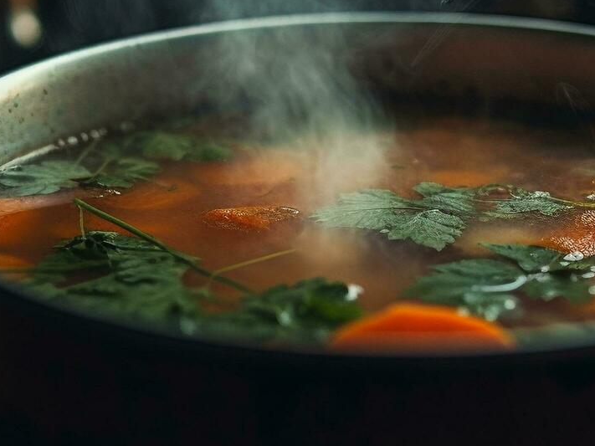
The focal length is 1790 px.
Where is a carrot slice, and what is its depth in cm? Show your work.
Position in the image: (420, 330)
Endpoints: (333, 333), (508, 332)
Apparent size = √((508 − 333)² + (333 − 332)²) = 175 px
Actual size ≈ 4.1 cm
Distance from the camera = focal length × actual size / apparent size = 1790 × 4.1 / 175 = 41.9 cm
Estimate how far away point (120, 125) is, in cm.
60.3
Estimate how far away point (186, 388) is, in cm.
37.0
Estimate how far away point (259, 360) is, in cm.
35.8
